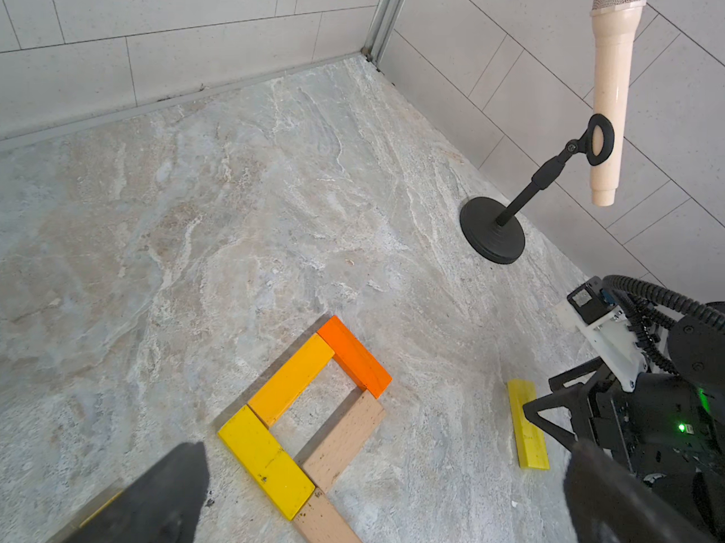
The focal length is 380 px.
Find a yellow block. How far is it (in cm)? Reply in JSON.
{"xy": [272, 467], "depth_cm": 31.5}
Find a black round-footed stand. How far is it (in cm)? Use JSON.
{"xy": [493, 232], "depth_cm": 58.0}
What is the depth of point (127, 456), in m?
0.291
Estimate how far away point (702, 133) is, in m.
0.517
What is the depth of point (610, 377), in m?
0.337
